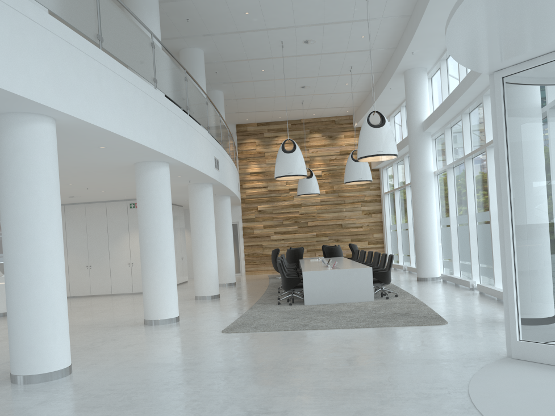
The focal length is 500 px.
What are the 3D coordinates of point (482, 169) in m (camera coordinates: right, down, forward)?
(4.64, -0.86, 11.47)

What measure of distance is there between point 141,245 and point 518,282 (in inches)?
263

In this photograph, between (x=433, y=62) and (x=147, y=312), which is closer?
(x=147, y=312)

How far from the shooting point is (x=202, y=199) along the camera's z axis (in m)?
13.4

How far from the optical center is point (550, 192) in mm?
5081

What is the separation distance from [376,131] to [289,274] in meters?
3.82

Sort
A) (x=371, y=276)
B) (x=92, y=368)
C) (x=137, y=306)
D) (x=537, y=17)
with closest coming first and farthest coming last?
(x=537, y=17), (x=92, y=368), (x=371, y=276), (x=137, y=306)

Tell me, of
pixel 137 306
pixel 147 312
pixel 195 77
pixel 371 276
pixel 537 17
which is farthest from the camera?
pixel 195 77

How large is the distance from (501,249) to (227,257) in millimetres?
12356

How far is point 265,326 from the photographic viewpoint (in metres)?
8.43

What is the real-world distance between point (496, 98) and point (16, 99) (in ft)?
16.7

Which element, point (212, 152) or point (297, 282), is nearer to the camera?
point (297, 282)

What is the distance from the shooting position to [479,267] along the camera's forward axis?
1199 centimetres

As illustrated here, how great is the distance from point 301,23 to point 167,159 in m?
5.41

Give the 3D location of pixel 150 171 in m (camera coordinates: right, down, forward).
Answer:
(-2.40, -0.68, 9.57)

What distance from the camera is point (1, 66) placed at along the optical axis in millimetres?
5033

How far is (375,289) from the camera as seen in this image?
1202 centimetres

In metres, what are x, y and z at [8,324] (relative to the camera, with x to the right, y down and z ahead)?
(-3.12, 1.36, 5.78)

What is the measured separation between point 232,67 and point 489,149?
8020 mm

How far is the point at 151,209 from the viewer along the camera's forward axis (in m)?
9.52

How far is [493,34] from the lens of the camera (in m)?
4.49

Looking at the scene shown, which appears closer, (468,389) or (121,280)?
(468,389)

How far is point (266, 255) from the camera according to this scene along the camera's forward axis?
22.2 meters
